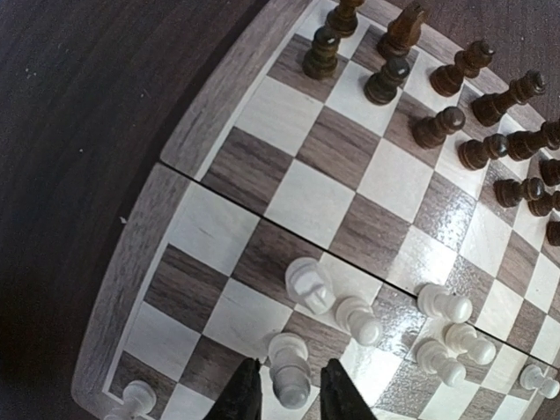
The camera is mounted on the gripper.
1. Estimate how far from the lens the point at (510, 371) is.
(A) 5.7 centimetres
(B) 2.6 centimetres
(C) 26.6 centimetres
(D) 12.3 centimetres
D
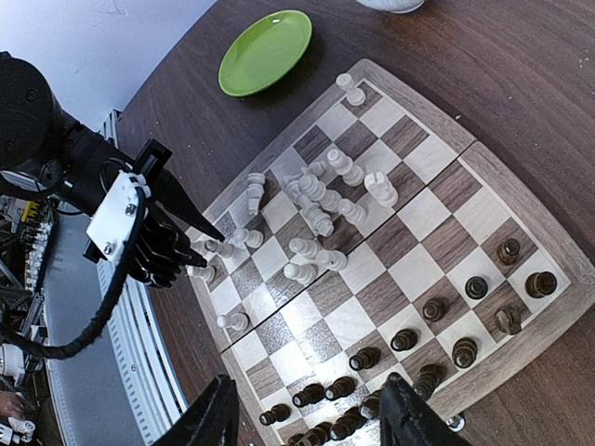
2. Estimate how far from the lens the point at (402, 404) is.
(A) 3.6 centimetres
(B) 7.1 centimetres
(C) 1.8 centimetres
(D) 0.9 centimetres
B
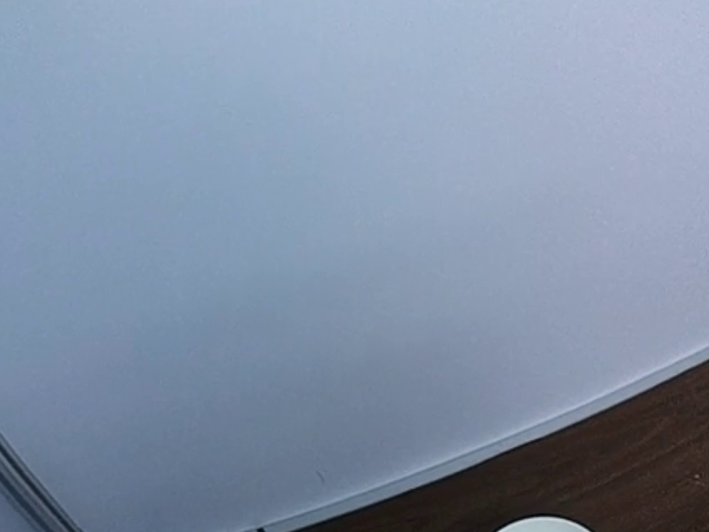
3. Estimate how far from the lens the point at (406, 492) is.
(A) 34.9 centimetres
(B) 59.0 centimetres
B
